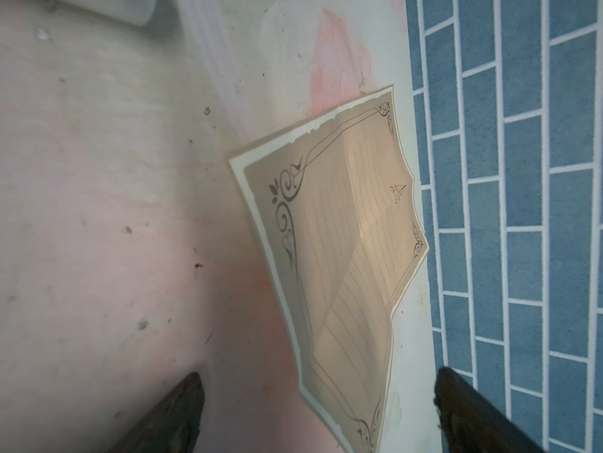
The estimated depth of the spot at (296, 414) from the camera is 6 in.
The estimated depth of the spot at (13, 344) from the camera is 3 in.
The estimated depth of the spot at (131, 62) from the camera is 4 in.
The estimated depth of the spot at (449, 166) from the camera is 14 in.
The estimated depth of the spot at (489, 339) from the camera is 14 in.
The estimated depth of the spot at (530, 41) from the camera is 11 in.
